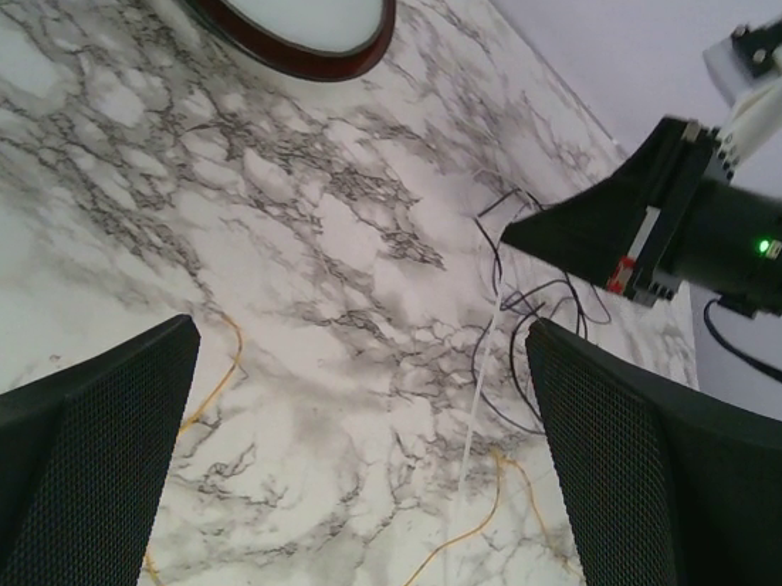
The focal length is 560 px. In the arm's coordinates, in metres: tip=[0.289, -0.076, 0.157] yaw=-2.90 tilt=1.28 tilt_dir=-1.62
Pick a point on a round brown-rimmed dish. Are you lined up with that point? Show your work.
Round brown-rimmed dish: at (294, 60)
Going straight down, the gripper lands at: (128, 364)
Gap right in the picture ~ 0.065 m
Gap up in the picture ~ 0.181 m
Picture right, in the arm's axes = (cos(yaw), sin(yaw)) = (cos(-2.90), sin(-2.90)) = (-0.971, -0.239)
Picture up, in the arm's axes = (-sin(yaw), cos(yaw)) = (0.239, -0.971)
Move = gap right * picture right + gap up * picture up = 0.065 * (-0.971, -0.239) + 0.181 * (0.239, -0.971) = (-0.020, -0.191) m
New position = tip + move = (0.289, -0.076) + (-0.020, -0.191) = (0.269, -0.267) m
Length of the move = sqrt((-0.020)**2 + (-0.191)**2) = 0.192 m
Lined up (within 0.02 m)? 0.192 >= 0.02, so no
